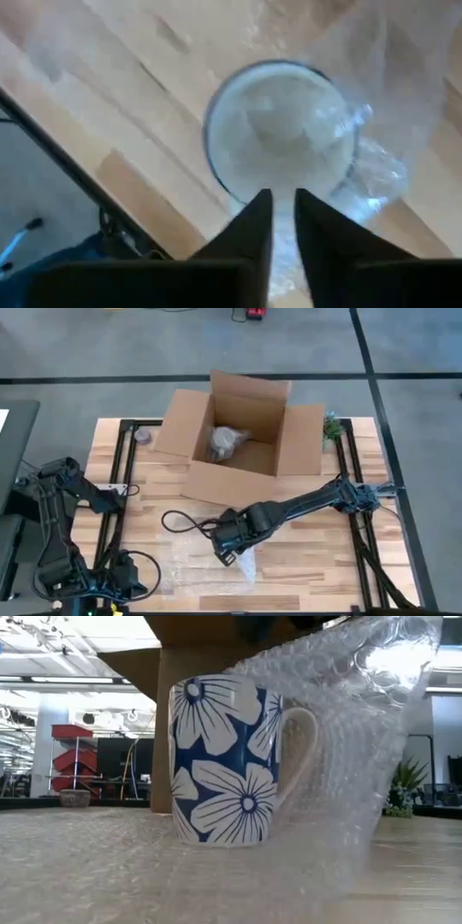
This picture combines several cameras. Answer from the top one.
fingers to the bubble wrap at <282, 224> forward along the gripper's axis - 13.1 cm.
